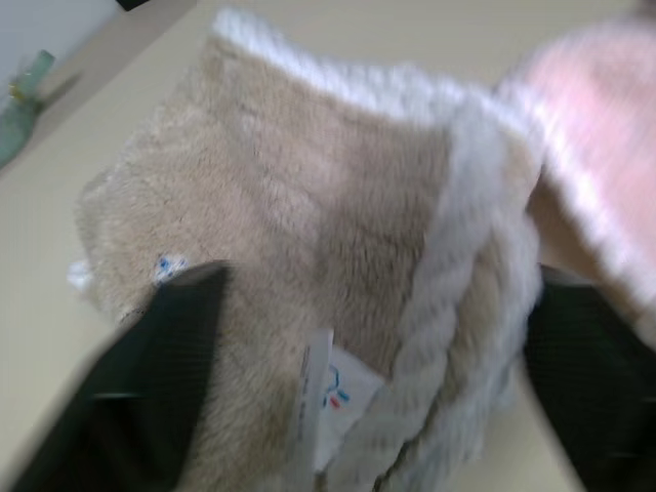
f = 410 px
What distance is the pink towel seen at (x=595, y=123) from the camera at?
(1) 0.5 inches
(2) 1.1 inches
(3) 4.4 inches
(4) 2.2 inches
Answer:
3
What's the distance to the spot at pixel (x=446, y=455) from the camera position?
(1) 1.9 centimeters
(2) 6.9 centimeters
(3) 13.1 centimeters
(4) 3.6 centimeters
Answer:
2
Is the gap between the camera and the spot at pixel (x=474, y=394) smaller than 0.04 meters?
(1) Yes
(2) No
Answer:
2
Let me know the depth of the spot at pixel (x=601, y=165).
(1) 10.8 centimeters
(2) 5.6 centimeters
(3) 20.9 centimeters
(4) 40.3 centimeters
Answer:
1
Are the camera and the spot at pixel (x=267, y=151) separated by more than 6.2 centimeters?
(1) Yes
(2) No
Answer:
1
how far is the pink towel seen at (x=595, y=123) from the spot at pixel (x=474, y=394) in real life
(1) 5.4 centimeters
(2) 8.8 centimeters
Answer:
2
